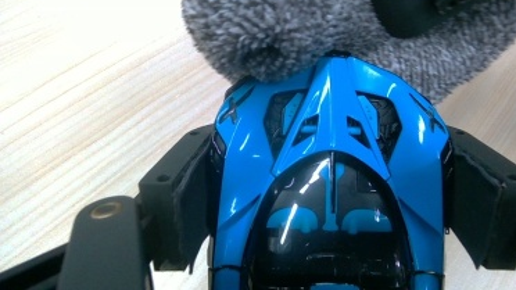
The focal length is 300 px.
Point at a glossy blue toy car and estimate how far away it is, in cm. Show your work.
Location: (332, 147)
Endpoints: (212, 171), (447, 171)
Span in the image = 447 - 212 = 235 px
Physical span ≈ 5.7 cm
Depth = focal length * physical span / span in the image = 300 * 5.7 / 235 = 7.3 cm
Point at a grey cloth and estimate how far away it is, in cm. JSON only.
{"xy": [276, 9], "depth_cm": 8.0}
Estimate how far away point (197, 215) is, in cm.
7.4
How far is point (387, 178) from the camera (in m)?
0.070
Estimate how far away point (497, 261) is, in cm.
6.7
